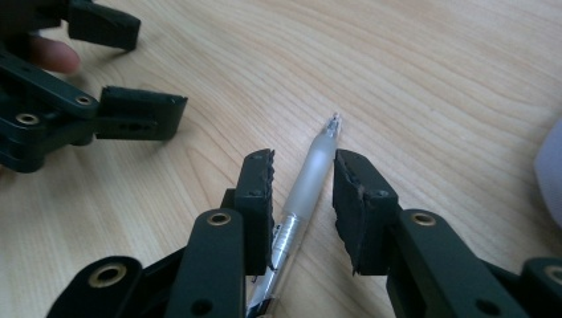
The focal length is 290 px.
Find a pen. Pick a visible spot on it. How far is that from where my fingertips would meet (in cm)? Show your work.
Where the fingertips would meet: pixel (303, 175), depth ≈ 11.2 cm
Pen: pixel (298, 204), depth ≈ 11.5 cm
Forward = object depth − fingertip depth = 11.5 − 11.2 = 0.3 cm
Right of the fingertips ≈ -0.2 cm
Down from the fingertips ≈ 1.2 cm
Straight-line distance = √(forward² + right² + down²) = √(0.3² + (-0.2)² + 1.2²) = 1.3 cm
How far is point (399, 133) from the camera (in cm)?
13.3
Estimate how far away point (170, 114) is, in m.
0.14
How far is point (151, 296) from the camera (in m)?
0.06
